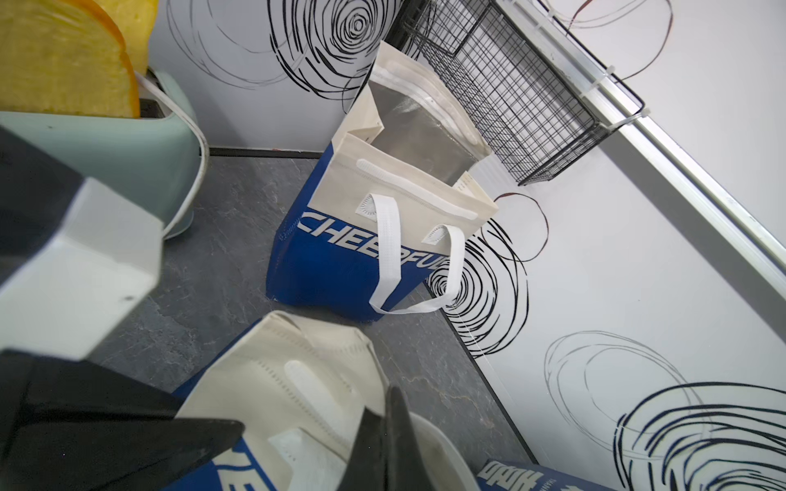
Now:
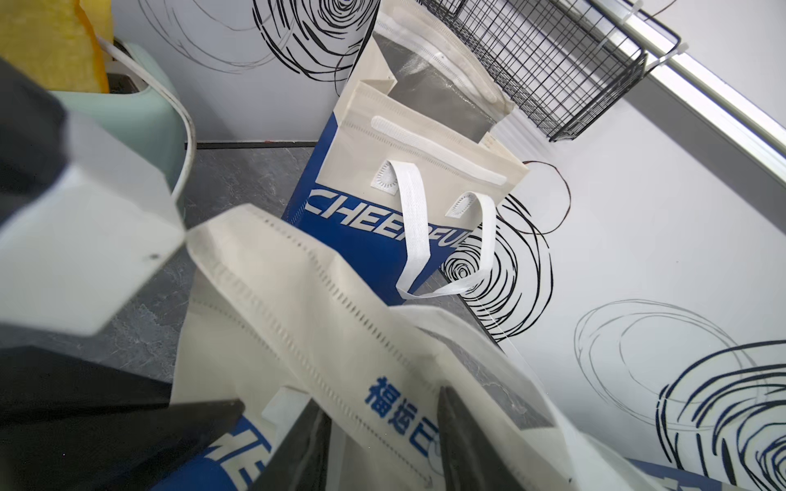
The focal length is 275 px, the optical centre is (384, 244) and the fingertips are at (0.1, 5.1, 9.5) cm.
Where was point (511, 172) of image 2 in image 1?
[482, 210]
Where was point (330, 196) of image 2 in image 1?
[320, 218]
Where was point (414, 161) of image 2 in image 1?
[394, 196]
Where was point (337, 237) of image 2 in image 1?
[324, 253]
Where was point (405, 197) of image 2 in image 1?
[382, 226]
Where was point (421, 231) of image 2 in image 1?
[393, 257]
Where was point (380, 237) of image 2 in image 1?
[363, 256]
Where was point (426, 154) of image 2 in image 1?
[404, 191]
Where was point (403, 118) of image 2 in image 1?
[383, 162]
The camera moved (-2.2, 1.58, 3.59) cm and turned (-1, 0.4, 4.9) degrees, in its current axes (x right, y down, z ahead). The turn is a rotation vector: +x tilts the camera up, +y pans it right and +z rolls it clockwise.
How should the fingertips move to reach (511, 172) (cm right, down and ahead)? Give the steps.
In image 1: (482, 210)
Lens distortion: small
Without the rotation = (482, 210) rotated by (1, -0.4, -4.9) degrees = (477, 197)
Shift in x = 477 - 511 = -34 px
Pixels from centre = 477 - 384 = 93 px
Depth = (focal length × move right - pixels from centre × move ahead) / shift = (275 × (-2.2) - 93 × 3.59) / (-34) = (-605 - 333.87) / (-34) = -938.87 / (-34) = 27.6 cm
Right of the camera ≈ 12.7 cm
Down from the camera ≈ -6.7 cm
Offset = (right, down, depth) - fingertips = (12.7, -6.7, 27.6) - (0.1, 5.1, 9.5) = (12.6, -11.8, 18.1) cm
Between the fingers? no
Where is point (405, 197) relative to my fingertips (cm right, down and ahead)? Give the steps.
In image 1: (382, 226)
Lens distortion: small
Without the rotation = (382, 226) rotated by (1, -0.4, -4.9) degrees = (378, 221)
Shift in x = 378 - 405 = -27 px
Pixels from centre = 378 - 384 = -6 px
Depth = (focal length × move right - pixels from centre × move ahead) / shift = (275 × (-2.2) - (-6) × 3.59) / (-27) = (-605 - (-21.54)) / (-27) = -583.46 / (-27) = 21.6 cm
Right of the camera ≈ 1.6 cm
Down from the camera ≈ -3.5 cm
Offset = (right, down, depth) - fingertips = (1.6, -3.5, 21.6) - (0.1, 5.1, 9.5) = (1.5, -8.6, 12.1) cm
Between the fingers? no
